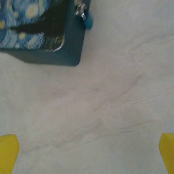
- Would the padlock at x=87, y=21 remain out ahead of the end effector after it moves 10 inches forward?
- no
